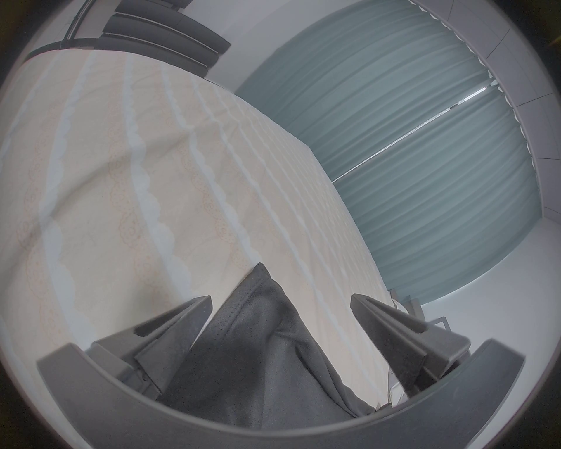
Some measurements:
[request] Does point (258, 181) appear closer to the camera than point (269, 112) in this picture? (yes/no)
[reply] yes
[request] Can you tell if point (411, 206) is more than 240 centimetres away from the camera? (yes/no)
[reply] no
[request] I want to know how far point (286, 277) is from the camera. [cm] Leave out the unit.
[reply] 18.3
